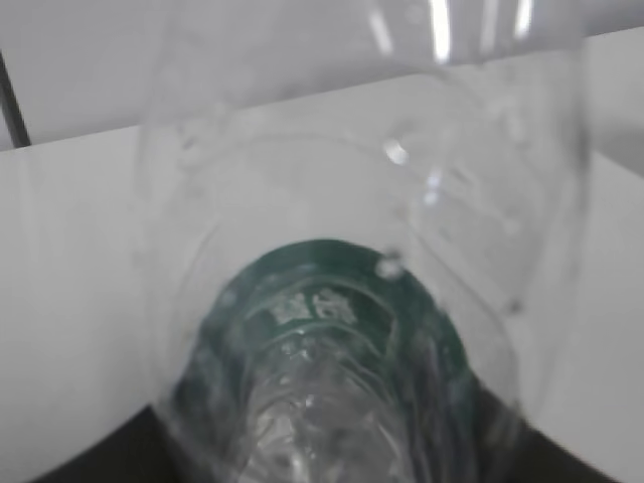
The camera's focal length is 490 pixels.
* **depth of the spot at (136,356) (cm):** 17.8
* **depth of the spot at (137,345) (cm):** 18.2
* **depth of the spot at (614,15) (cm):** 53.9
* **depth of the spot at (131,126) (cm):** 29.9
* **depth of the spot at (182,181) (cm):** 26.6
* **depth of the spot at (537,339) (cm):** 19.9
